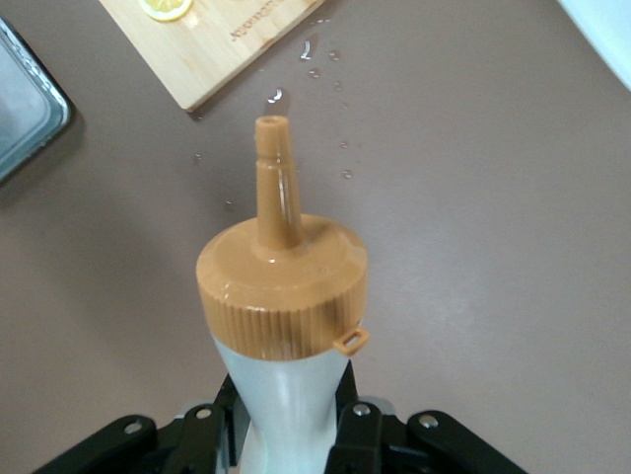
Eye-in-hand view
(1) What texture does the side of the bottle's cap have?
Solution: It has fine vertical ridges around its side.
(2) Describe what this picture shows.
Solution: A black gripper holds a pale squeeze bottle with an orange-tan nozzle cap above a grey-brown surface with water drops, with part of a cutting board and a lemon slice at the top and a clear container at the left.
(3) Compute the depth of the sauce bottle located at (285, 394) in camera coordinates. Reply in plain English.
Solution: Roughly 0.114 m from the viewpoint.
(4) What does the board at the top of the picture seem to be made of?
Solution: It seems to be made of light-coloured wood or bamboo.
(5) Measure the straight-line distance from the sauce bottle located at (285, 394) to the orange cap located at (282, 287). Reply in plain English.
Solution: That's roughly 0.036 m.
(6) Camera-to-orange cap located at (282, 287) range? Reply in plain English.
Solution: Maybe 0.101 m.
